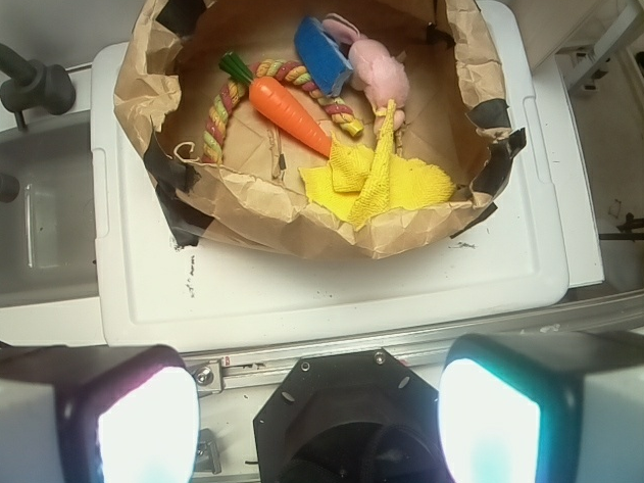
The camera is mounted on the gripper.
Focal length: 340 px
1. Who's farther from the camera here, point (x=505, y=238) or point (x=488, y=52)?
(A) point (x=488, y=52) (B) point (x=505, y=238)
(B) point (x=505, y=238)
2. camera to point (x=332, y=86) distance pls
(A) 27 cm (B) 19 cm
(A) 27 cm
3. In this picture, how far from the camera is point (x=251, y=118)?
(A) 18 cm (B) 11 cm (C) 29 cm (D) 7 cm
(C) 29 cm
